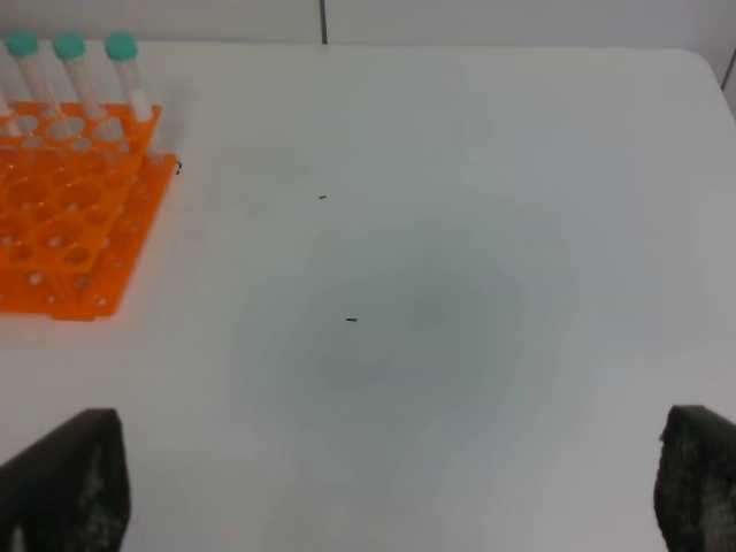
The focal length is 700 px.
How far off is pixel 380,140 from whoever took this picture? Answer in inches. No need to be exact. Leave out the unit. 23
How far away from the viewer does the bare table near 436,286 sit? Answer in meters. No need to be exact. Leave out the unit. 0.49
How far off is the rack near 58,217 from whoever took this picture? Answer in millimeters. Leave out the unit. 460
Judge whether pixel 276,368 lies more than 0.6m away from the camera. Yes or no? no
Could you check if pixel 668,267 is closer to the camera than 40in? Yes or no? yes
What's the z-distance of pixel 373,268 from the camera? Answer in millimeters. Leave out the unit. 500
